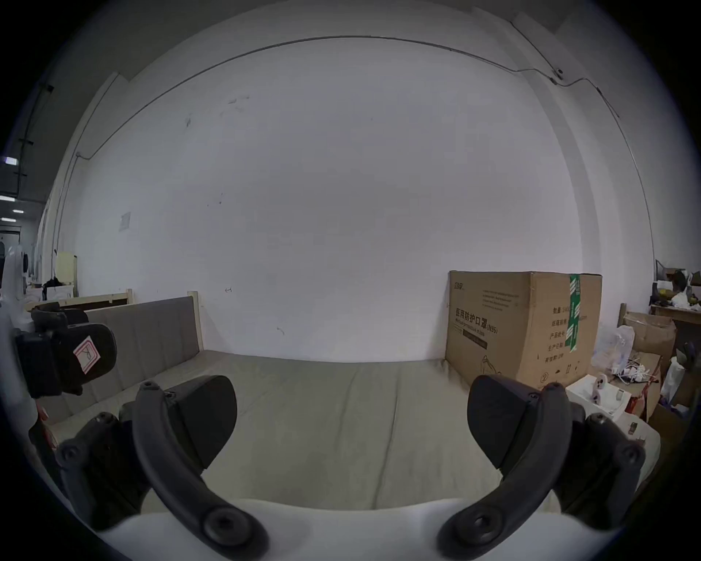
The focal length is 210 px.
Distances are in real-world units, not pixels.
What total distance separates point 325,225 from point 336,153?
445 mm

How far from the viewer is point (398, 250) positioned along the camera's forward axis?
1.065 metres

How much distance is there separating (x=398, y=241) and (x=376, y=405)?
0.788 metres

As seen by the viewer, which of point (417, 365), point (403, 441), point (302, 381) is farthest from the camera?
point (417, 365)

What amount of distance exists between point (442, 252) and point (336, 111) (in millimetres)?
1104

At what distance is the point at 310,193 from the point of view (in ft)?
3.511

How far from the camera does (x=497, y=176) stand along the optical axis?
3.260 feet

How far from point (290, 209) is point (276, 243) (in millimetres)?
205

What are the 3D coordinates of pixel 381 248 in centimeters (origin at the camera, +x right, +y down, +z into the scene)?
(16.4, -16.8, 106.8)

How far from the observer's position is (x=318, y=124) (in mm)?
1051

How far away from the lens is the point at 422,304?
1.070 meters

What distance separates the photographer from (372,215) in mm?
1063

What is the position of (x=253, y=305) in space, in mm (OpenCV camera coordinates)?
(-553, 139, 1103)

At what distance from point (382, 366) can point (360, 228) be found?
2.399ft

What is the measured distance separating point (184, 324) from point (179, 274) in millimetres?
395

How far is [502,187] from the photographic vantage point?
3.261ft

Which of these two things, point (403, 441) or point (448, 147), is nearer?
point (403, 441)

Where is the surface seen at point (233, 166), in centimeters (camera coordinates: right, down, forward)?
(-75.8, -74.3, 108.0)

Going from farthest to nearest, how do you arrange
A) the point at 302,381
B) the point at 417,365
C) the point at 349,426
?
the point at 417,365 → the point at 302,381 → the point at 349,426

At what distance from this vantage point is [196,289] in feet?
3.663

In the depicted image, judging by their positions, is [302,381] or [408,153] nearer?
[302,381]

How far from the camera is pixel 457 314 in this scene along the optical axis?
96.3cm
